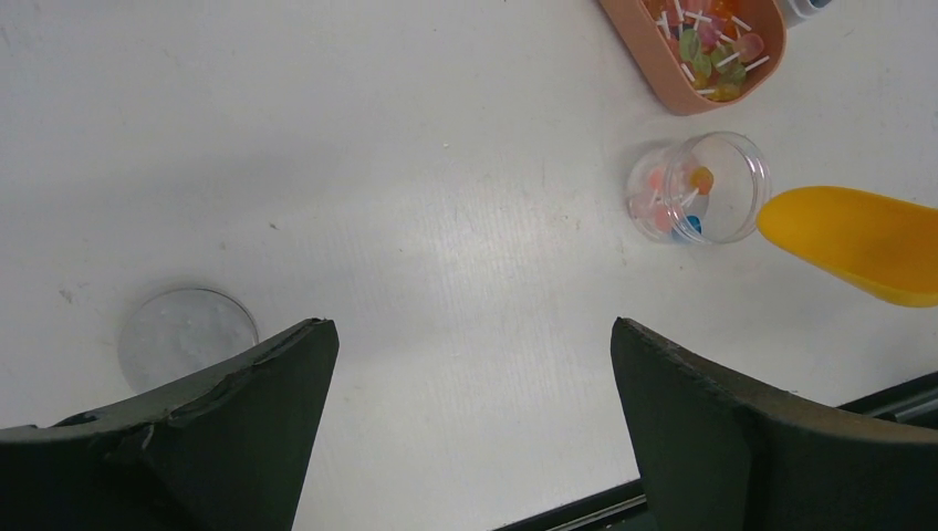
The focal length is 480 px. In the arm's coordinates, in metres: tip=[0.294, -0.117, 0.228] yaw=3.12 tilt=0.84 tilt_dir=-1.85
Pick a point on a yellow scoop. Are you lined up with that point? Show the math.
Yellow scoop: at (861, 232)
Where the gripper would land if lowered vertically: (392, 275)
Gap right in the picture ≈ 0.272 m
Gap up in the picture ≈ 0.033 m
Picture right, in the arm's axes = (cos(yaw), sin(yaw)) = (cos(3.12), sin(3.12)) = (-1.000, 0.022)
Picture up, in the arm's axes = (-sin(yaw), cos(yaw)) = (-0.022, -1.000)
Move = gap right * picture right + gap up * picture up = 0.272 * (-1.000, 0.022) + 0.033 * (-0.022, -1.000) = (-0.273, -0.027) m
Goal = tip + move = (0.294, -0.117) + (-0.273, -0.027) = (0.021, -0.144) m
Distance to move = sqrt((-0.273)^2 + (-0.027)^2) = 0.274 m
Lined up (within 0.02 m)? 0.274 >= 0.02, so no
